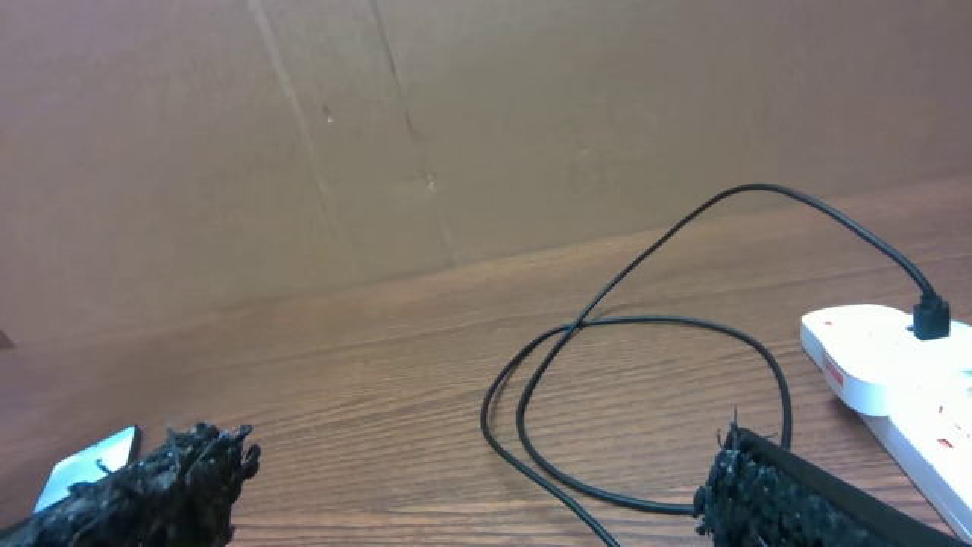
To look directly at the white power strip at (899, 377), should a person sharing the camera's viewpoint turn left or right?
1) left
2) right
2) right
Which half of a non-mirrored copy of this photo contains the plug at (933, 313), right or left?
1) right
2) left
1) right
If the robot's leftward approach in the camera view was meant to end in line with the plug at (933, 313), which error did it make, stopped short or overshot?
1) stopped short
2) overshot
2) overshot
